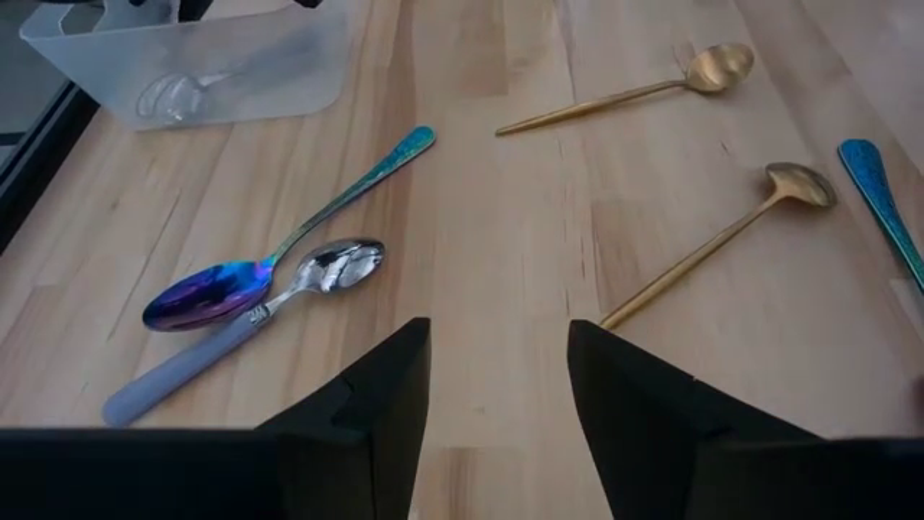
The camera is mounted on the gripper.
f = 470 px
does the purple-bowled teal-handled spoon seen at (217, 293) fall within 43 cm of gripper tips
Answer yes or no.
Yes

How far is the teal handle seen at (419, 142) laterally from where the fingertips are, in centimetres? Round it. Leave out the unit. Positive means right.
-4

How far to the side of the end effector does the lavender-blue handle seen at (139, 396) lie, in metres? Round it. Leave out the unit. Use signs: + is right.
-0.18

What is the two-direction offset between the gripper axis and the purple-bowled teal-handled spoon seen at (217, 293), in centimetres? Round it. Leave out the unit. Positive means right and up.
-14, -5

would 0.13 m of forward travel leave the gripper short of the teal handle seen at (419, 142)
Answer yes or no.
Yes

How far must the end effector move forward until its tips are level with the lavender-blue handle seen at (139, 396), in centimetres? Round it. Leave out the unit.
10

